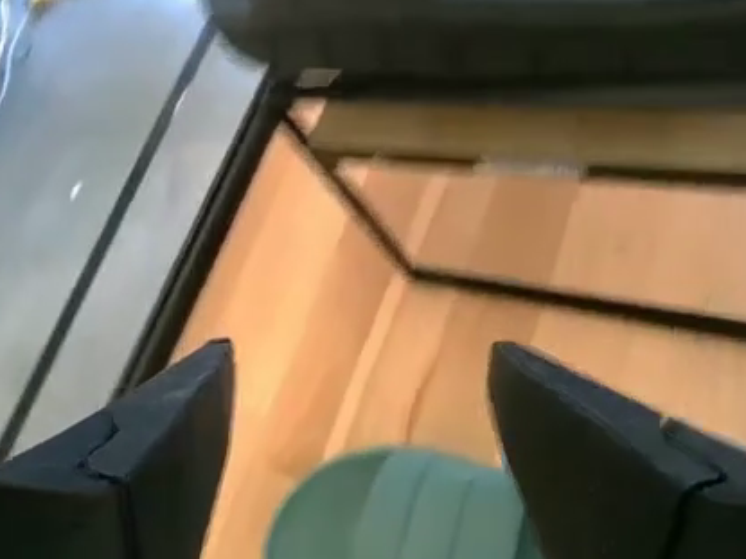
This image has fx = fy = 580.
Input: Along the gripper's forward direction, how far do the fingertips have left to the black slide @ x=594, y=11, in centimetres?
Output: 7.8 centimetres
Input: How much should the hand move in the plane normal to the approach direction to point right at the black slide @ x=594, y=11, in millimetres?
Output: 69 millimetres right / 69 millimetres up
